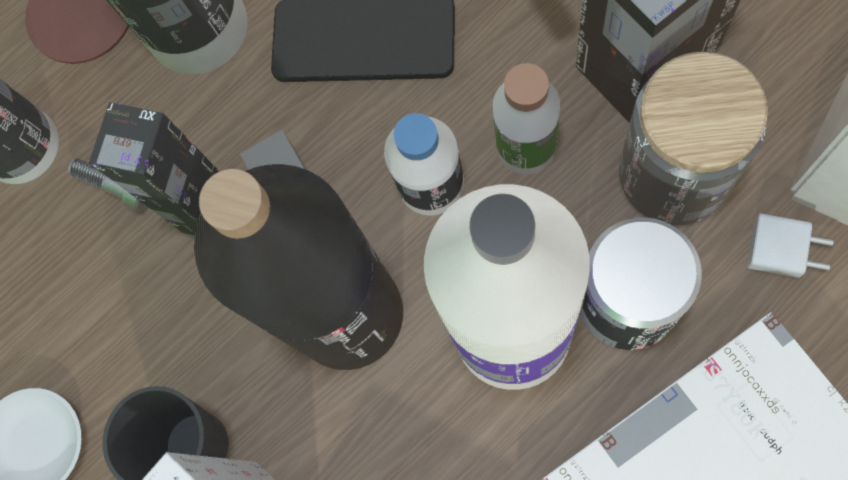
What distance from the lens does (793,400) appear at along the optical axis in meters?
0.685

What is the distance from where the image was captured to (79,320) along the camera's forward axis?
2.579 feet

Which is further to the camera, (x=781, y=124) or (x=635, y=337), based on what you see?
(x=781, y=124)

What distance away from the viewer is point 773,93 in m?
0.773

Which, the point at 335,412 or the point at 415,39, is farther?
the point at 415,39

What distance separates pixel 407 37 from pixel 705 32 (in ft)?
0.780

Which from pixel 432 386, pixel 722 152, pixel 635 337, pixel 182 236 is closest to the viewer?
pixel 722 152

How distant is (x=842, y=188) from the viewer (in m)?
0.689

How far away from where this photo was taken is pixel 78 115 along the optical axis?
2.726 feet

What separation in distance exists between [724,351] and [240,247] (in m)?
0.377

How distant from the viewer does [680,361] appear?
28.74 inches

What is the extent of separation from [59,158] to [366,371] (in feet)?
1.043

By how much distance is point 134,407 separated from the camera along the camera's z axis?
2.248ft

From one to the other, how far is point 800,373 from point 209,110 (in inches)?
19.78

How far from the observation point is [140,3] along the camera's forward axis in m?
0.709

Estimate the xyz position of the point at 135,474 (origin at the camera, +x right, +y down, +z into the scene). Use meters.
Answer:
(-0.199, 0.162, 0.679)

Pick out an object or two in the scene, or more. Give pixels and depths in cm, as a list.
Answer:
- phone (363, 40): 81.2 cm
- jar (692, 137): 62.9 cm

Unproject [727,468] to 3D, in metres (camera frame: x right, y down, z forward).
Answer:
(0.209, 0.157, 0.679)
